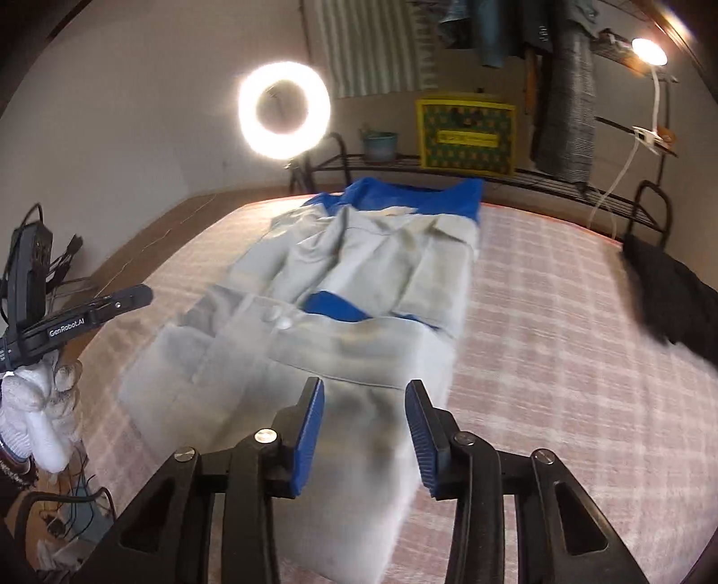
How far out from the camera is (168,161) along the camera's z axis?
80.03 inches

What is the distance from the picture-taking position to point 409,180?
1080mm

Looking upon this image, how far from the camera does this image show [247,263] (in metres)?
0.324

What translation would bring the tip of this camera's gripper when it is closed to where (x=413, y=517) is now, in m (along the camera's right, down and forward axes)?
(0.033, 0.099, 0.012)

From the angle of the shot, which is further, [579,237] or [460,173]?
[460,173]

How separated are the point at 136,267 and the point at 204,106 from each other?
1379 millimetres

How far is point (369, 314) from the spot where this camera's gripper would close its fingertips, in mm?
113

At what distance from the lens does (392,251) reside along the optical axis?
0.285m

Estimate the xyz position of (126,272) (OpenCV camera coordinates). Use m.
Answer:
(-1.554, -0.249, 1.338)

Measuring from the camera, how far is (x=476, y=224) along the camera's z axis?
11.96 inches

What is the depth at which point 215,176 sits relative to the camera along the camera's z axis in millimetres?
2005

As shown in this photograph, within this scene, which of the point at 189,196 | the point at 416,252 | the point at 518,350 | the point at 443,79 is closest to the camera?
the point at 518,350

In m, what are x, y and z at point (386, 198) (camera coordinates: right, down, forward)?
(0.047, -0.205, 0.483)

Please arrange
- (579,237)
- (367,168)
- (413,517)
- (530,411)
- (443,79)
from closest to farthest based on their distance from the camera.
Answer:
(413,517)
(530,411)
(579,237)
(443,79)
(367,168)

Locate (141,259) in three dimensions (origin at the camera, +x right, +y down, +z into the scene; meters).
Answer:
(-1.481, -0.339, 1.421)

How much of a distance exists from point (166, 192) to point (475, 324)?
10.073ft

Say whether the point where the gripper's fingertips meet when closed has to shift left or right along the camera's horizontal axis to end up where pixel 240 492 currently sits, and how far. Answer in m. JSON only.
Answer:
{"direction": "left", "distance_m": 0.030}

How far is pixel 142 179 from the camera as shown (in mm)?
1830

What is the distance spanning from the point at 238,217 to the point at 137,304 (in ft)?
1.687

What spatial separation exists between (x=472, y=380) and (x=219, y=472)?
0.198 metres

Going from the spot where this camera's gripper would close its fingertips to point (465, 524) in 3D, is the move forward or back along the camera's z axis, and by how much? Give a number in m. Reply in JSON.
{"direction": "back", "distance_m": 0.085}

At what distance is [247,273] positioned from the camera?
0.316m

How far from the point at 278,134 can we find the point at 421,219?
56.6cm

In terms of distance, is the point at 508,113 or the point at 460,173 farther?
the point at 460,173

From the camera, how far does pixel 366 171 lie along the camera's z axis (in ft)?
3.834

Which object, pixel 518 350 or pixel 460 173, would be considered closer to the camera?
pixel 518 350

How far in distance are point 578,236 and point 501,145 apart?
0.608 meters
